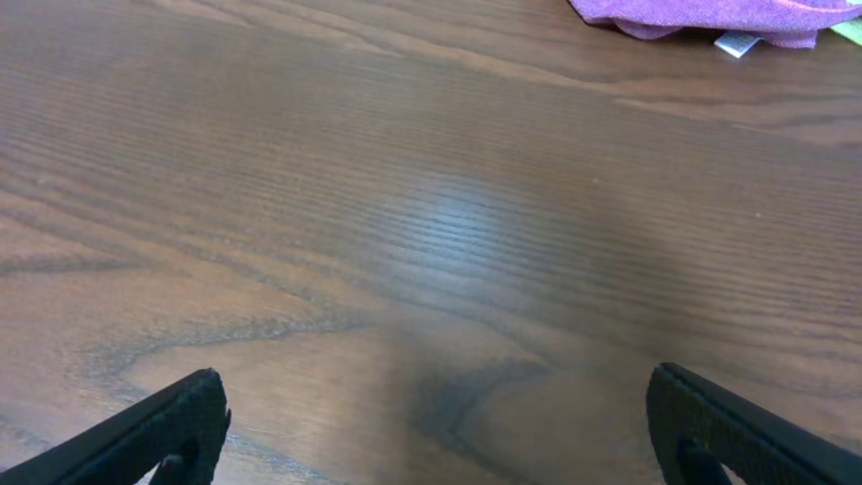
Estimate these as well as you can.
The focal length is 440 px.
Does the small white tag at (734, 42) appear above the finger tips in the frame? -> yes
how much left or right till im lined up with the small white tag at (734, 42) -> 22.4cm to the right
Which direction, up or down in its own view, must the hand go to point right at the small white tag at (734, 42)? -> up
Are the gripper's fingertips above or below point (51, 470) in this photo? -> above
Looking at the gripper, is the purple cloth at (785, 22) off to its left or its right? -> right
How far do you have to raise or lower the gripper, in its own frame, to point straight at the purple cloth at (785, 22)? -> 8.3cm up
